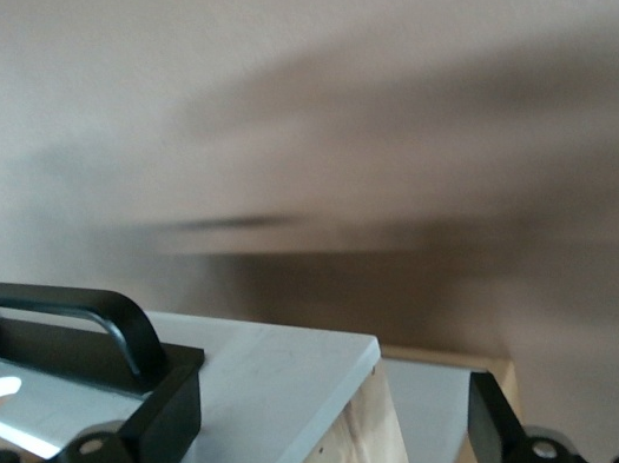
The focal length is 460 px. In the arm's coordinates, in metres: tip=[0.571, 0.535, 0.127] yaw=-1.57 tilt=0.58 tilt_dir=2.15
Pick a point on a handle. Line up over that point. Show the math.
Handle: pixel (110, 309)
Where the gripper would land: (338, 379)
Gap right in the image ≈ -0.083 m
Gap up in the image ≈ 0.021 m
Image right, in the arm's axes = (cos(yaw), sin(yaw)) = (cos(-1.57), sin(-1.57)) = (0.001, -1.000)
Image up, in the arm's axes = (-sin(yaw), cos(yaw)) = (1.000, 0.001)
Move = gap right · image right + gap up · image up = -0.083 · (0.001, -1.000) + 0.021 · (1.000, 0.001) = (0.021, 0.083) m
New position = tip + move = (0.571, 0.535) + (0.021, 0.083) = (0.592, 0.618) m
Length of the move = √(0.021² + 0.083²) = 0.086 m
Lined up before the move (within 0.02 m)? 0.086 ≥ 0.02, so no
